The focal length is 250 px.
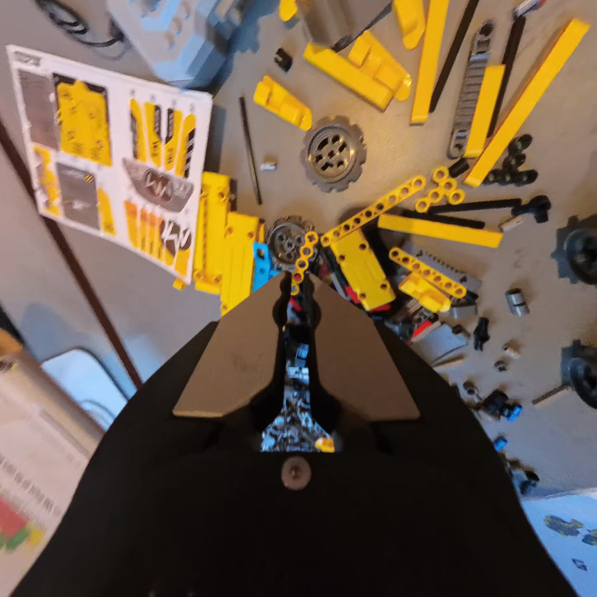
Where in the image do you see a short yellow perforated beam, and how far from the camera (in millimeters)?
(303,256), 174 millimeters

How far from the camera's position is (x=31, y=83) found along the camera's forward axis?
0.650ft

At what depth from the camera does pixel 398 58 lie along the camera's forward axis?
0.14 meters

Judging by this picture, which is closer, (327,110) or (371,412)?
(371,412)

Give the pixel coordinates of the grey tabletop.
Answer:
(129, 307)

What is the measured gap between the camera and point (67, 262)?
265 millimetres

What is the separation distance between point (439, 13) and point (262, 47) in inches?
3.74

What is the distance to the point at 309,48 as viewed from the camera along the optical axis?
13.9 cm

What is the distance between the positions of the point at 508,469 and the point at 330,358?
0.24 m

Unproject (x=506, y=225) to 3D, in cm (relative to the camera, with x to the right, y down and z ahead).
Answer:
(12.1, -4.3, 14.6)

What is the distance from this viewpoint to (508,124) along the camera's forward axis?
5.03 inches

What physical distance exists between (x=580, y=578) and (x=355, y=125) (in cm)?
42.1

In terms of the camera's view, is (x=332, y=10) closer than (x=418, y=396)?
No

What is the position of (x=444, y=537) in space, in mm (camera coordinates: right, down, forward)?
(25, 40, 42)

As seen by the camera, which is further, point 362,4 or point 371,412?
point 362,4

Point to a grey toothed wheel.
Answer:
(286,242)

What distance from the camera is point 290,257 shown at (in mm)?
184

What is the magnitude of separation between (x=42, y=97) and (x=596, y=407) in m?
0.45

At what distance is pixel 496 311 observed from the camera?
0.555ft

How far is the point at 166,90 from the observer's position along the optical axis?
168mm

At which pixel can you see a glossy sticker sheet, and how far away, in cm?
[106, 155], 20.4 cm
